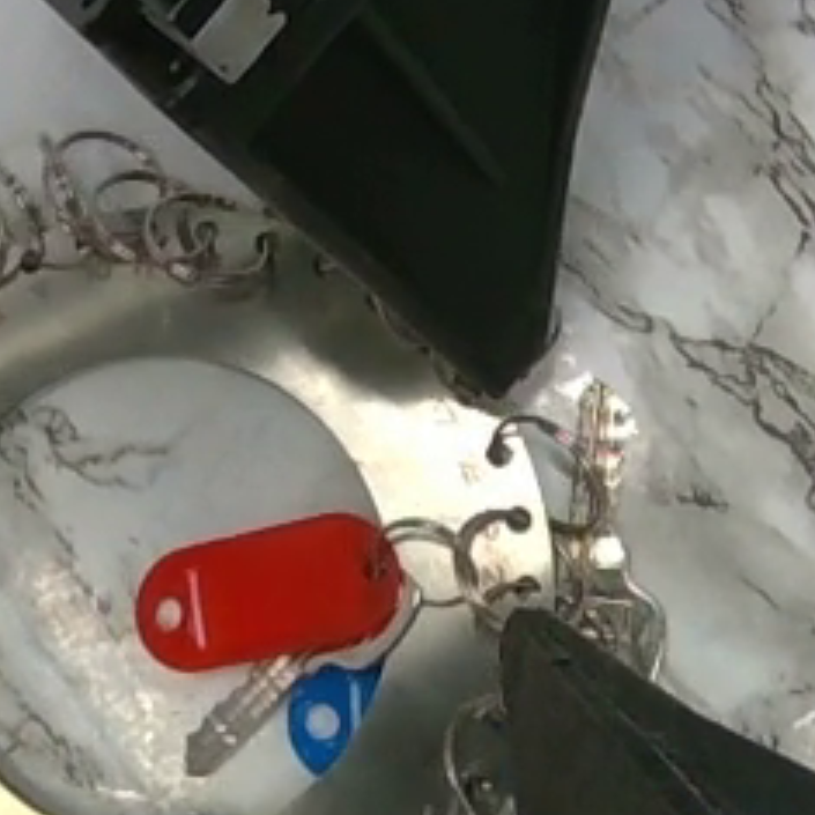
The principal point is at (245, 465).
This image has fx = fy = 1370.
Output the position of the blue tag relative to the camera: x, y, z in m, axes x forward, y left, z up. (0.235, -0.015, -0.040)
Output the position of the red-headed key relative to the camera: x, y, z in m, axes x forward, y left, z up. (0.233, -0.009, -0.021)
